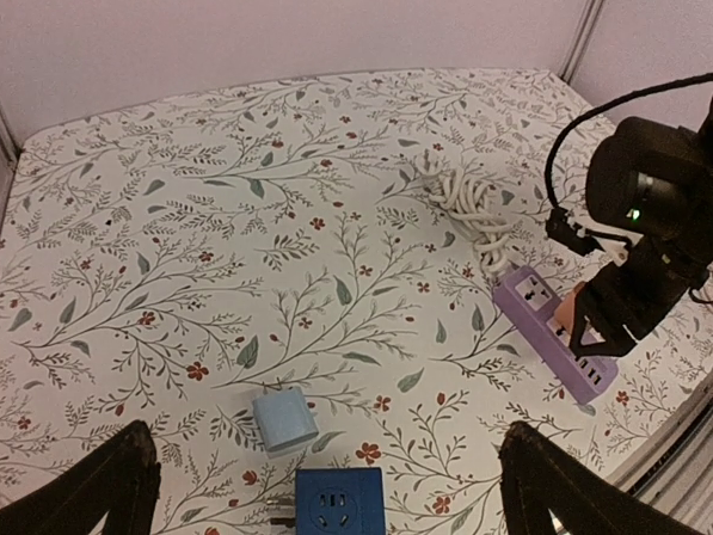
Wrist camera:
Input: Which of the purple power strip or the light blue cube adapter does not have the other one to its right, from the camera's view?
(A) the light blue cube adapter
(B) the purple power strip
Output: (B)
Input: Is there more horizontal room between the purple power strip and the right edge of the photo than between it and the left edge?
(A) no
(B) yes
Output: (A)
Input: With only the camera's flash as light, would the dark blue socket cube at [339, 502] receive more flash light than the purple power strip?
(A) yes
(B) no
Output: (A)
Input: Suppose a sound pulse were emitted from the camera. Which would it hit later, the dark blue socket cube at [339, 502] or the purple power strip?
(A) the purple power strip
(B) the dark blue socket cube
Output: (A)
